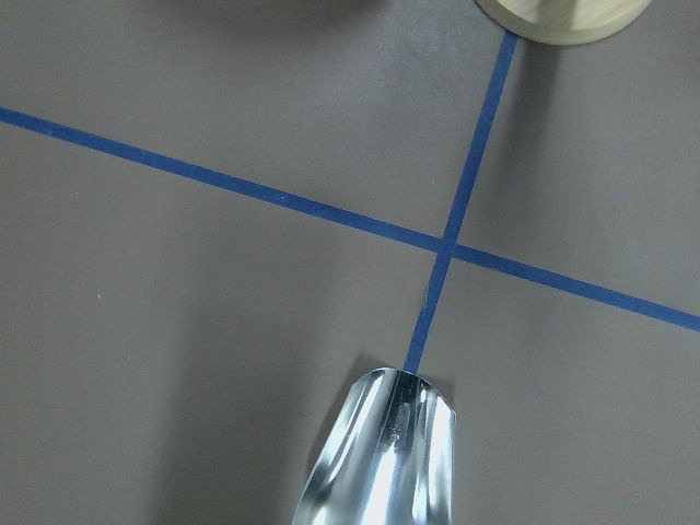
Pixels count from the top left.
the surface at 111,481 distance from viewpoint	0.34 meters
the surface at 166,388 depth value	0.35 meters
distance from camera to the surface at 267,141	0.35 meters
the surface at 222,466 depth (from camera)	0.34 meters
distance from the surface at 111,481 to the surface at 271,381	0.13 meters
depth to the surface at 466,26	0.35 meters
